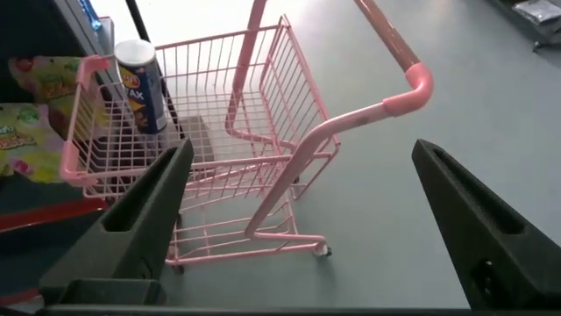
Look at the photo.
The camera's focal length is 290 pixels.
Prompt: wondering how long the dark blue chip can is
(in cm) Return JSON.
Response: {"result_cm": 20.4}

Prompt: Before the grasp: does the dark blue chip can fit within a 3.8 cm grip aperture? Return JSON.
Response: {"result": false}

